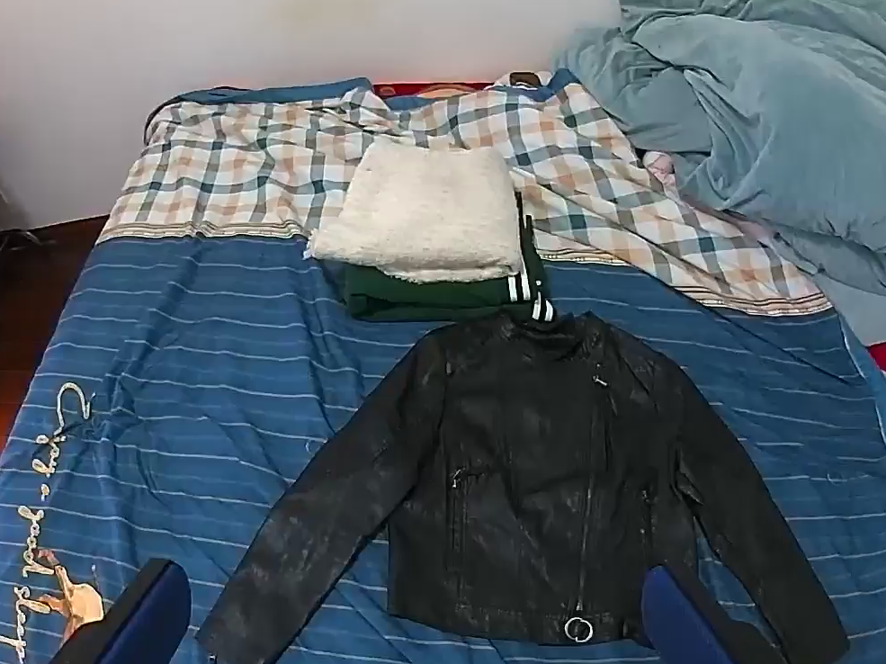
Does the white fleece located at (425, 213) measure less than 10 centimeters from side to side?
Nope
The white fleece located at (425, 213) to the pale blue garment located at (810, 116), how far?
~71.5 centimeters
